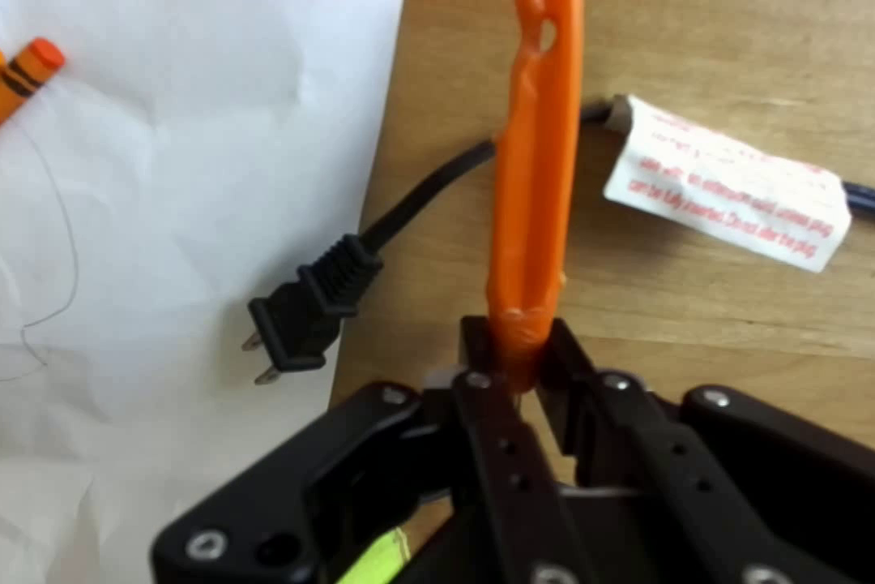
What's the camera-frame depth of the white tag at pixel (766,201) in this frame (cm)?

The camera is separated from the white tag at pixel (766,201) by 15.1 cm.

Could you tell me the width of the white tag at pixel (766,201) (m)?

The true width of the white tag at pixel (766,201) is 0.025 m.

